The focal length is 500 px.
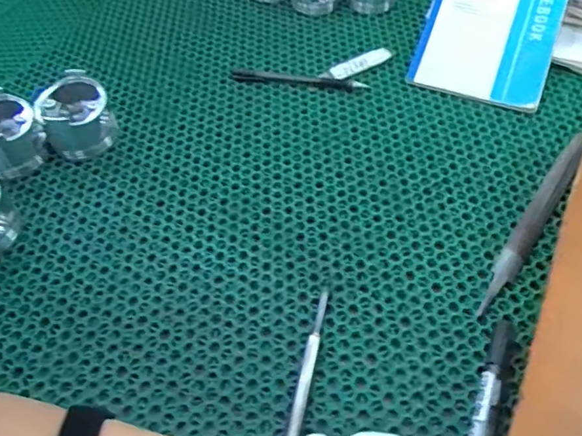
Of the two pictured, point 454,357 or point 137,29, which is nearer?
point 454,357

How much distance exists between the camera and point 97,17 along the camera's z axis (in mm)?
629

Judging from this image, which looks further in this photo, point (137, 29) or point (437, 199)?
point (137, 29)

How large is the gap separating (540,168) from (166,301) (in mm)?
375

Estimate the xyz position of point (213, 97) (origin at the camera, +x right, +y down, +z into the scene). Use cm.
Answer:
(-8.6, -13.4, 54.9)

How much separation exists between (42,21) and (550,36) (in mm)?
605

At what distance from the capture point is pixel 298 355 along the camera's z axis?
388mm

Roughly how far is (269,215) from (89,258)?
166mm

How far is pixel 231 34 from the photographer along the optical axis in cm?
62.1

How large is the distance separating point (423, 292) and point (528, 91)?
10.54 inches

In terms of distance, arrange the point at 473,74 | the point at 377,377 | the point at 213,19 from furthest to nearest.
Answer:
the point at 213,19
the point at 473,74
the point at 377,377

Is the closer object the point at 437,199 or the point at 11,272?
the point at 11,272

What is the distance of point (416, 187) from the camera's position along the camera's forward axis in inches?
18.98

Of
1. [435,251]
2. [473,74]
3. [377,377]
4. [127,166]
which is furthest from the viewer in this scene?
[473,74]

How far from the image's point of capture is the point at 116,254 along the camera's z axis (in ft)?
1.423

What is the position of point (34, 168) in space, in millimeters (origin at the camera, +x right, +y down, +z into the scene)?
(-248, -48, 468)

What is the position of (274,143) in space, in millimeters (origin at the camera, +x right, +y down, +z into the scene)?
(-17, -77, 512)

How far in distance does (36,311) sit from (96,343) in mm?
61

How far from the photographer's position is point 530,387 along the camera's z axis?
12.21 inches

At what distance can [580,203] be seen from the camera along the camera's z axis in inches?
15.19

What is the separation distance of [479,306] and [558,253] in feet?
0.255

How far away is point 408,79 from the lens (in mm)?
561

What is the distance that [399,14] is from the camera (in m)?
0.630
